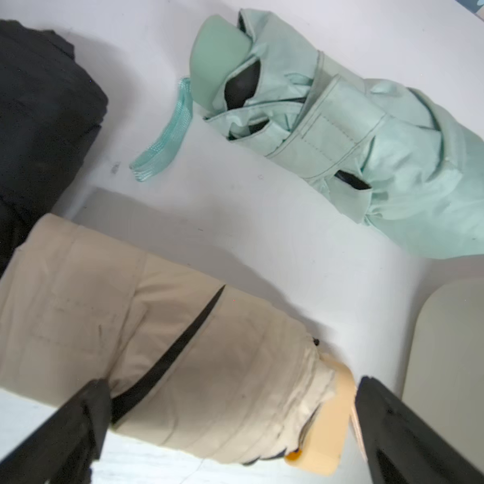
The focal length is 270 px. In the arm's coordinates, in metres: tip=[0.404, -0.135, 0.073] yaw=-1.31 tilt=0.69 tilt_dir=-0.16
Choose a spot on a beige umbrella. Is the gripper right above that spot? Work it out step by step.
Beige umbrella: pixel (165, 348)
Where the gripper would land: (219, 372)
Error right in the picture ~ -0.023 m
Error up in the picture ~ 0.010 m
Picture right, in the arm's axes = (cos(yaw), sin(yaw)) = (cos(-1.31), sin(-1.31)) = (0.258, -0.966)
Picture up, in the arm's axes = (-sin(yaw), cos(yaw)) = (0.966, 0.258)
Move = error right * picture right + error up * picture up = -0.023 * (0.258, -0.966) + 0.010 * (0.966, 0.258) = (0.004, 0.025) m
Goal = tip + move = (0.404, -0.135) + (0.004, 0.025) = (0.408, -0.110) m
Distance to move = sqrt(0.004**2 + 0.025**2) = 0.025 m
Lined up (within 0.02 m)? 0.025 >= 0.02, so no
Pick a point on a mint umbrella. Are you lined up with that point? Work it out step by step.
Mint umbrella: pixel (374, 154)
Where the gripper would land: (219, 372)
Error right in the picture ~ 0.071 m
Error up in the picture ~ 0.092 m
Picture right, in the arm's axes = (cos(yaw), sin(yaw)) = (cos(-1.31), sin(-1.31)) = (0.258, -0.966)
Picture up, in the arm's axes = (-sin(yaw), cos(yaw)) = (0.966, 0.258)
Move = error right * picture right + error up * picture up = 0.071 * (0.258, -0.966) + 0.092 * (0.966, 0.258) = (0.107, -0.045) m
Goal = tip + move = (0.404, -0.135) + (0.107, -0.045) = (0.511, -0.180) m
Distance to move = sqrt(0.107**2 + (-0.045)**2) = 0.116 m
Lined up (within 0.02 m)? 0.116 >= 0.02, so no
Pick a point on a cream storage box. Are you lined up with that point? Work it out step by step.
Cream storage box: pixel (479, 356)
Where the gripper would land: (219, 372)
Error right in the picture ~ 0.139 m
Error up in the picture ~ -0.002 m
Picture right, in the arm's axes = (cos(yaw), sin(yaw)) = (cos(-1.31), sin(-1.31)) = (0.258, -0.966)
Picture up, in the arm's axes = (-sin(yaw), cos(yaw)) = (0.966, 0.258)
Move = error right * picture right + error up * picture up = 0.139 * (0.258, -0.966) + (-0.002) * (0.966, 0.258) = (0.034, -0.135) m
Goal = tip + move = (0.404, -0.135) + (0.034, -0.135) = (0.438, -0.270) m
Distance to move = sqrt(0.034**2 + (-0.135)**2) = 0.139 m
Lined up (within 0.02 m)? 0.139 >= 0.02, so no
